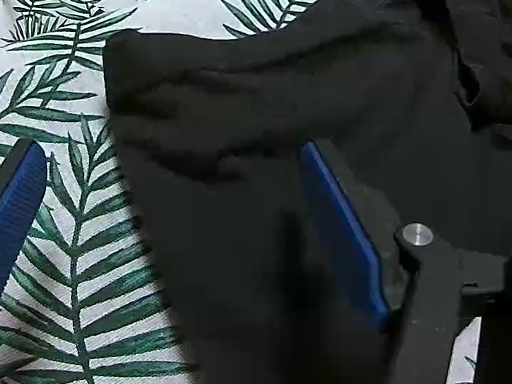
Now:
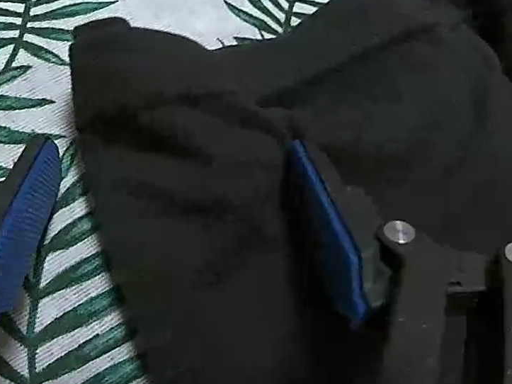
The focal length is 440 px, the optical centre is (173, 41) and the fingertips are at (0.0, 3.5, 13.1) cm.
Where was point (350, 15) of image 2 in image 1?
[318, 20]
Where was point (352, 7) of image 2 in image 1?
[321, 14]
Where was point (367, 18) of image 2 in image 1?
[332, 20]
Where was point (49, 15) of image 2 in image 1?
[91, 39]
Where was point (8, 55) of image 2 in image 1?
[64, 65]
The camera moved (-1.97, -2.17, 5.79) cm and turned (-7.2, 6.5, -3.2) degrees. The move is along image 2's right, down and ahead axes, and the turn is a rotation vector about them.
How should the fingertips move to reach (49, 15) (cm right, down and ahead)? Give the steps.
Match in image 1: (91, 39)
Lens distortion: small
Without the rotation = (91, 39) rotated by (7.2, -6.5, 3.2) degrees = (39, -24)
Disparity in y = -24 - 15 = -39 px
Pixels from centre = -24 - 41 = -65 px
Depth = (focal length × move down - pixels from centre × move ahead) / disparity = (440 × (-2.17) - (-65) × 5.79) / (-39) = (-954.8 - (-376.35)) / (-39) = -578.45 / (-39) = 14.8 cm
Right of the camera = (x - centre x) × depth / focal length = (49 - 173) × 14.8 / 440 = -4.2 cm
Down from the camera = (y - centre y) × depth / focal length = (15 - 41) × 14.8 / 440 = -0.9 cm
From the fingertips = (right, down, depth) - fingertips = (-4.2, -0.9, 14.8) - (0.0, 3.5, 13.1) = (-4.2, -4.4, 1.7) cm
If I closed now, would that point be between the fingertips? no
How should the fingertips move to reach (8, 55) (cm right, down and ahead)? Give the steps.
Match in image 1: (64, 65)
Lens distortion: small
Without the rotation = (64, 65) rotated by (7.2, -6.5, 3.2) degrees = (9, 2)
Disparity in y = 2 - 55 = -53 px
Pixels from centre = 2 - 41 = -39 px
Depth = (focal length × move down - pixels from centre × move ahead) / disparity = (440 × (-2.17) - (-39) × 5.79) / (-53) = (-954.8 - (-225.81)) / (-53) = -728.99 / (-53) = 13.8 cm
Right of the camera ≈ -5.5 cm
Down from the camera ≈ 0.5 cm
From the fingertips = (right, down, depth) - fingertips = (-5.5, 0.5, 13.8) - (0.0, 3.5, 13.1) = (-5.5, -3.0, 0.7) cm
If I closed now, would that point be between the fingertips? no
